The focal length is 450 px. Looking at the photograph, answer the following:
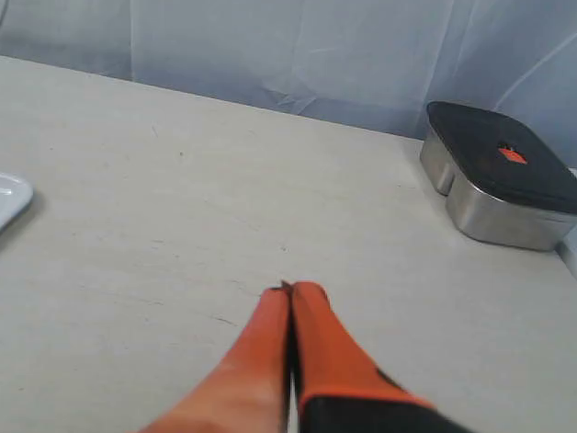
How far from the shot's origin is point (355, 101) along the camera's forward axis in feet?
2.376

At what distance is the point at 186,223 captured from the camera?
0.425 m

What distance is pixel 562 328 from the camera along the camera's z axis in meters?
0.428

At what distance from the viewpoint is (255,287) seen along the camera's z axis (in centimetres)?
38.1

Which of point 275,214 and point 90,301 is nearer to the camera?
point 90,301

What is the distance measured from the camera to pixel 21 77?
57.9 cm

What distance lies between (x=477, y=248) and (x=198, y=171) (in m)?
0.319

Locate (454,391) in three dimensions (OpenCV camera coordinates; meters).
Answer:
(0.123, 0.129, 0.344)

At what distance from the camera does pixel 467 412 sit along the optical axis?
332 mm

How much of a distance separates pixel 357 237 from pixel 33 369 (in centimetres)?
30.2

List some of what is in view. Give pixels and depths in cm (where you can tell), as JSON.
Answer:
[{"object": "tray", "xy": [7, 198]}, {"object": "dark lid", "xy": [497, 176], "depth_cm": 49.7}]

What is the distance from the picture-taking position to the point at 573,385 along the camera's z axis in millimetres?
375

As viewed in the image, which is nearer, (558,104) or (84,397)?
(84,397)

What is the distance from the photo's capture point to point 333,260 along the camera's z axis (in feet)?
1.413

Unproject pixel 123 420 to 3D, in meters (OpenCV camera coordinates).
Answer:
(-0.096, 0.119, 0.273)

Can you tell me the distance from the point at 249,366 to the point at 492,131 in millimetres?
615

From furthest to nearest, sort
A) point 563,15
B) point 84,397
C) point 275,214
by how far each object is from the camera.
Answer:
point 563,15 → point 275,214 → point 84,397

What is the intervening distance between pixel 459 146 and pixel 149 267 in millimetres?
381
